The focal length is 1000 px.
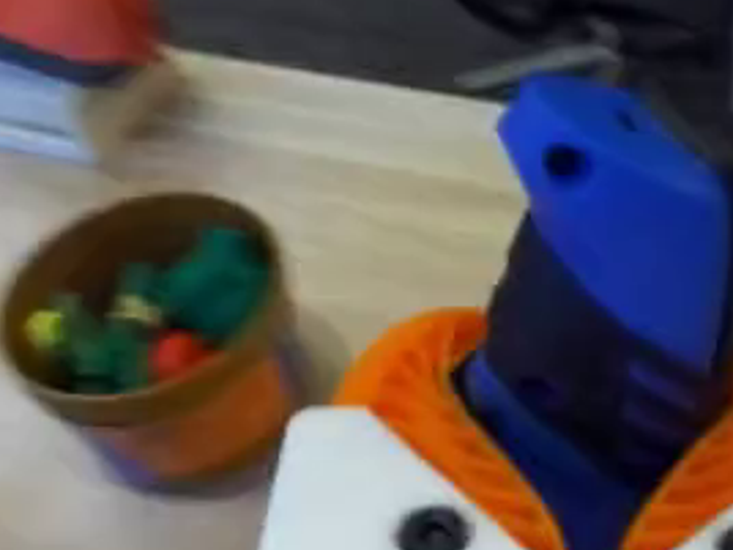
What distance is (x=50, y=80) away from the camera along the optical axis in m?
0.732

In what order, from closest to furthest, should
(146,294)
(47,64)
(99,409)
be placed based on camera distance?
(99,409) → (146,294) → (47,64)

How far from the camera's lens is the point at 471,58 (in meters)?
2.172

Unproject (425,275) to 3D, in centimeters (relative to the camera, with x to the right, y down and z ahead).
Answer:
(3.8, 0.0, 64.6)

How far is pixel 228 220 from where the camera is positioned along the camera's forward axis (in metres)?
0.565

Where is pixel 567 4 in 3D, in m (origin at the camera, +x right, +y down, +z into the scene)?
(0.305, -0.416, 1.502)

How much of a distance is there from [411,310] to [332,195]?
0.124 metres

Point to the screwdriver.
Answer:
(619, 302)

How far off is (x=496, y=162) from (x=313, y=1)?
1.784 meters

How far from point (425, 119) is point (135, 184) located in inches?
8.18

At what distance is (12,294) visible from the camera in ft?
1.753

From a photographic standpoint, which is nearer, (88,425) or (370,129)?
(88,425)

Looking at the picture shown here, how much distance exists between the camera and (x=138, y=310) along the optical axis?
1.764 feet

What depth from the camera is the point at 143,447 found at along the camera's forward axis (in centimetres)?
50.4

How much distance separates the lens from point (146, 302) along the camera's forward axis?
54.3cm

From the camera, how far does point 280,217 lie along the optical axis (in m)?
0.702

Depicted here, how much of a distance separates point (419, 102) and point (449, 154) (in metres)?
0.066

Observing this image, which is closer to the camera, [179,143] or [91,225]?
[91,225]
